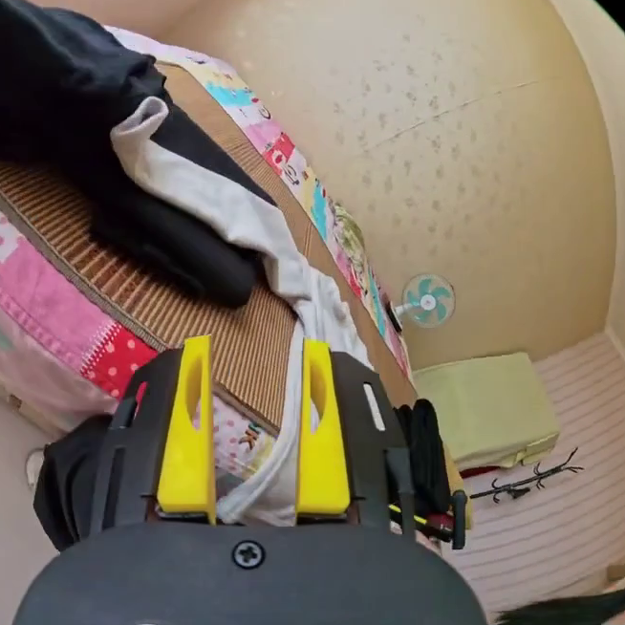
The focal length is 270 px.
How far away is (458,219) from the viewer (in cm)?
192.3

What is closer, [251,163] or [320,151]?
[251,163]

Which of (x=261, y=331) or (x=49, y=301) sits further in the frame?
(x=261, y=331)

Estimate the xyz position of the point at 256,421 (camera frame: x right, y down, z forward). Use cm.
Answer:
(-7.4, 15.0, 34.4)

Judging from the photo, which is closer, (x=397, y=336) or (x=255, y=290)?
(x=255, y=290)

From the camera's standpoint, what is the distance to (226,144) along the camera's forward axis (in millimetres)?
701

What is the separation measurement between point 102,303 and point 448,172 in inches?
85.64

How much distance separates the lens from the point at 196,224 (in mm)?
331

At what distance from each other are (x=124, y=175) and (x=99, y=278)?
135 millimetres

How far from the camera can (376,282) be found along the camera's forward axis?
6.990 ft

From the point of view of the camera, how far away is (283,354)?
0.480m

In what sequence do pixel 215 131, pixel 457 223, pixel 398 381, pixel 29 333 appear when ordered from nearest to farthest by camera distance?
pixel 29 333 < pixel 215 131 < pixel 398 381 < pixel 457 223

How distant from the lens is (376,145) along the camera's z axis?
1647 mm

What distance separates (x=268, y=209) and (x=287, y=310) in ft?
0.694

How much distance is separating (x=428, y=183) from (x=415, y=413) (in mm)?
1598

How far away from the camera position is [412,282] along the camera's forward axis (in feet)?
6.723

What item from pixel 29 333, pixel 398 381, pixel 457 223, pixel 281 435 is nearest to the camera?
pixel 29 333

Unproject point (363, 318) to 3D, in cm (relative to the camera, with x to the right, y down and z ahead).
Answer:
(24.2, 2.7, 127.2)

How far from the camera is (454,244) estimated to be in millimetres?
2050

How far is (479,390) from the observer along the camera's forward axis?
2468mm

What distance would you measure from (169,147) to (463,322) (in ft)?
9.079

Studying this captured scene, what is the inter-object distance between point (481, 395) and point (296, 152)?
2.692 m

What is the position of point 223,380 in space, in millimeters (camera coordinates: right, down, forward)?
(-110, 85, 314)
